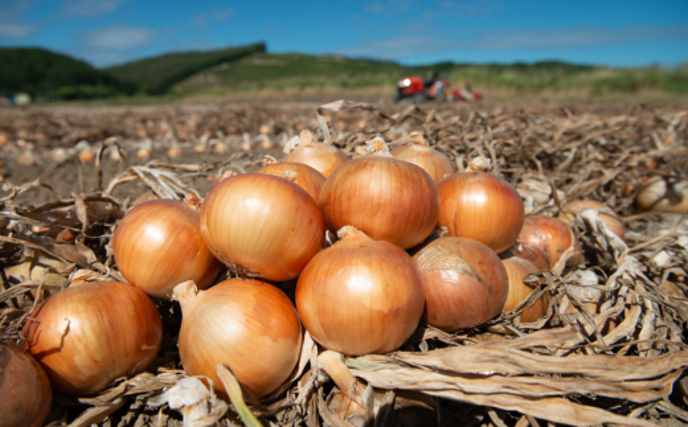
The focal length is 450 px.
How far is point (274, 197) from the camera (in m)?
0.269
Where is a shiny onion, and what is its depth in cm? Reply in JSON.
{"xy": [94, 336], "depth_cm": 26.6}
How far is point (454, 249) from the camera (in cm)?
28.5
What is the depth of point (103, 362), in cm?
26.8
